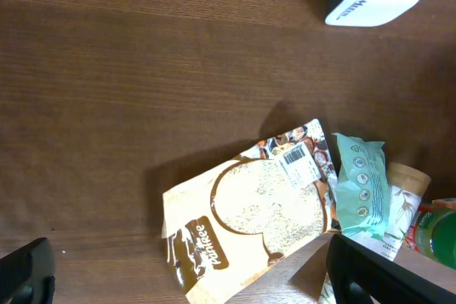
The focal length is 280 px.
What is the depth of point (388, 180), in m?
0.34
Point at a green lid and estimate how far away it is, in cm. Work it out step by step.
Location: (447, 238)
Endpoints: (447, 215), (447, 265)
Size in pixels = 265 − 215 = 50 px
Physical size ≈ 5.5 cm
Depth = focal length × physical size / size in pixels = 280 × 5.5 / 50 = 30.8 cm
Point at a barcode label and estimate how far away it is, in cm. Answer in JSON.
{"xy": [296, 153], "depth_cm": 33.2}
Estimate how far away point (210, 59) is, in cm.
32.7
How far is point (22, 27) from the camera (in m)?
0.29
